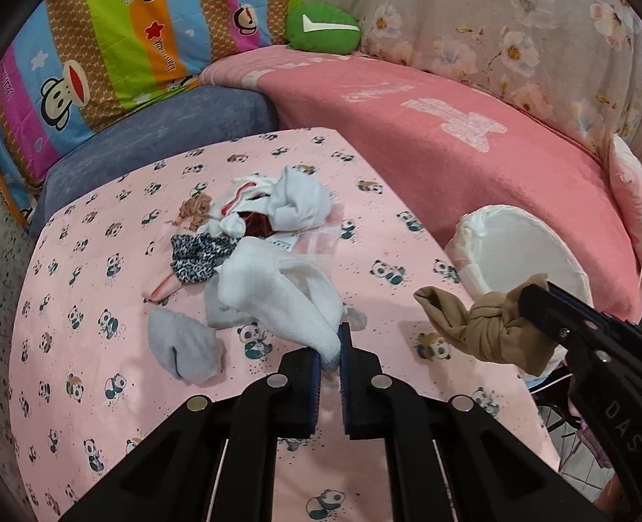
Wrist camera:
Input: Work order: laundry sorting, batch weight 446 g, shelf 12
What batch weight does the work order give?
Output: 446 g
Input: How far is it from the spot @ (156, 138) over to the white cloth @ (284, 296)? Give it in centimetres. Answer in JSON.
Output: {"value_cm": 62.7}
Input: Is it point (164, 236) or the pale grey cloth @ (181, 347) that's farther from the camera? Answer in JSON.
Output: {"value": "point (164, 236)"}
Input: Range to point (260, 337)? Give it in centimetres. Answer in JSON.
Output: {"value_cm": 21.5}
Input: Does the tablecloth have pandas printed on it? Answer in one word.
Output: Yes
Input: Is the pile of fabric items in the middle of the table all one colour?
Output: No, the colours are mixed.
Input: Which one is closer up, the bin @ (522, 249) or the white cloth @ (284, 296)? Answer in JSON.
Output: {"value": "white cloth"}
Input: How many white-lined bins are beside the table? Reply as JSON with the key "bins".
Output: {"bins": 1}
